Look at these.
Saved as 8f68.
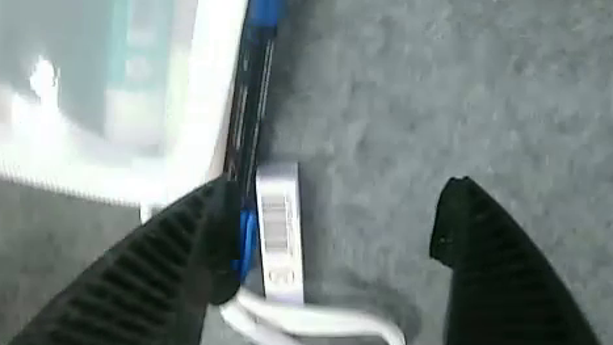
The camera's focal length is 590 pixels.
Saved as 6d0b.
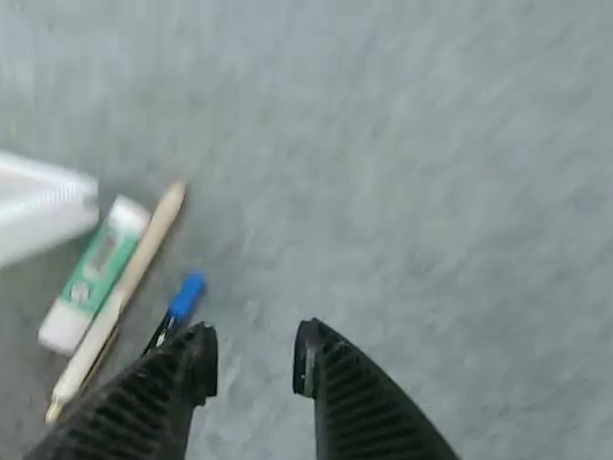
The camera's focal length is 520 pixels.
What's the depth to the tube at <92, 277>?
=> Approx. 10.4in.
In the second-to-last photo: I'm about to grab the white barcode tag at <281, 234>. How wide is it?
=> Approx. 0.6in.
